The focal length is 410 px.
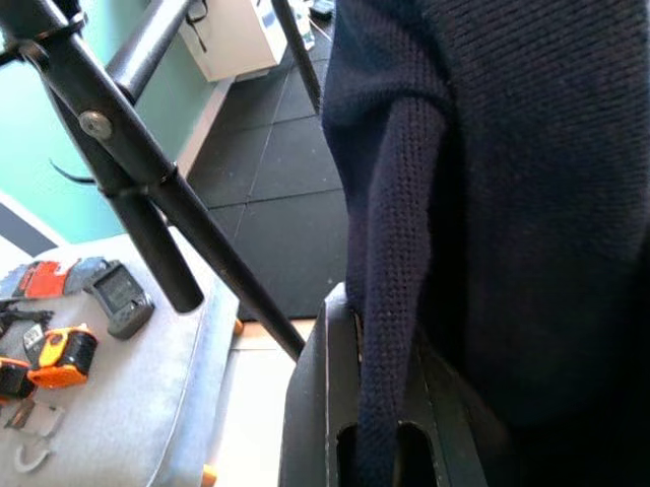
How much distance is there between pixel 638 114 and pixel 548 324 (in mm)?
39

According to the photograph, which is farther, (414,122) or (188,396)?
(188,396)

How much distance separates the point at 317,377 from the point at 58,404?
815 mm

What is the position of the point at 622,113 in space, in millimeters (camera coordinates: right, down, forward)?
(43, -18, 59)

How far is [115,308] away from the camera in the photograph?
762 millimetres

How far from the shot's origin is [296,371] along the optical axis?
0.074 metres

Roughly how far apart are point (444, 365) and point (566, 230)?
0.030m

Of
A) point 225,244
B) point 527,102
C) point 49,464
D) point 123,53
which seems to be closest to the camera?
point 527,102

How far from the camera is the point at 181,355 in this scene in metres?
0.715

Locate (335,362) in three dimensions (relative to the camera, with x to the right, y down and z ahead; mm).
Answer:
(2, 22, 70)

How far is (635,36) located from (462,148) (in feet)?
0.087

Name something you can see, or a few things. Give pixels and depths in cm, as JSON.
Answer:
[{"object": "navy garment", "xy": [508, 203], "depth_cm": 6.7}]

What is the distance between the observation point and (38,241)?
1.049 meters

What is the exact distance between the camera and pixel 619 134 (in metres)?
0.060

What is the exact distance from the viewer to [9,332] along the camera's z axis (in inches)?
33.20

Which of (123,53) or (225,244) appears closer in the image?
(123,53)

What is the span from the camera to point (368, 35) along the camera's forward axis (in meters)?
0.067

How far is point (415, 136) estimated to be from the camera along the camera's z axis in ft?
0.201
